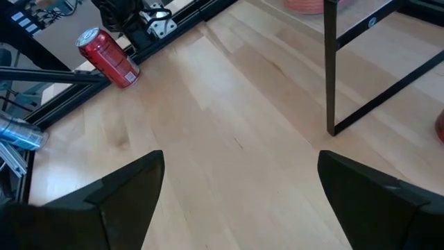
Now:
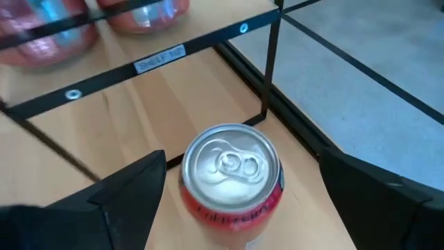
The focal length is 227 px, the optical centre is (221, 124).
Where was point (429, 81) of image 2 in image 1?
out of view
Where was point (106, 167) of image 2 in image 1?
[309, 115]
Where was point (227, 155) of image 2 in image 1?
out of view
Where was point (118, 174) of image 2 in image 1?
on the gripper
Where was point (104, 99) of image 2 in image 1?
[275, 67]
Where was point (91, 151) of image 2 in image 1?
[288, 107]
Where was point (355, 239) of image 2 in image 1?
on the gripper
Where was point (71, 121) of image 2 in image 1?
[254, 88]
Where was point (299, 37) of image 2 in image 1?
out of view
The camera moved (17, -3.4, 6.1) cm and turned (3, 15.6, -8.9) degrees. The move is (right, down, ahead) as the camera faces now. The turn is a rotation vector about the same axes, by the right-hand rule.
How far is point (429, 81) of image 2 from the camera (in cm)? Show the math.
In image 1: out of view, so can't triangulate
Depth by eye ≈ 139.9 cm
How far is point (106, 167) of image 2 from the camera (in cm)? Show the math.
In image 1: (309, 115)
Lens distortion: small
Corrected for the turn = (309, 115) rotated by (-3, -15.6, 8.9) degrees = (243, 135)
Parallax in x = 243 − 106 = 137 px
Pixels from centre = 243 − 221 = 22 px
Depth = (focal length × move right − pixels from centre × move ahead) ÷ parallax = (227 × 17 − 22 × 6.1) ÷ 137 = (3859 − 134.2) ÷ 137 = 3724.8 ÷ 137 = 27.2 cm
